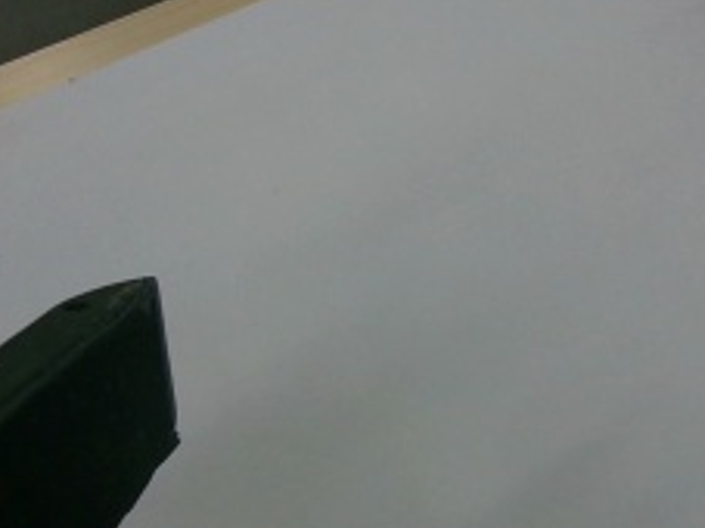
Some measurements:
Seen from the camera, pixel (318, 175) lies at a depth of 11.6 in.
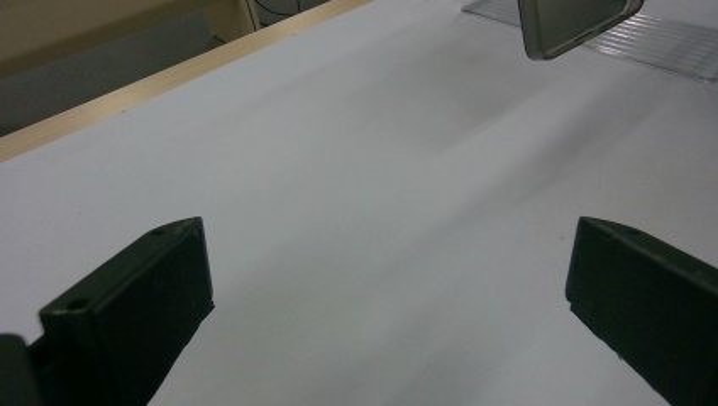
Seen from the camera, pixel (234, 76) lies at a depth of 14.7 in.
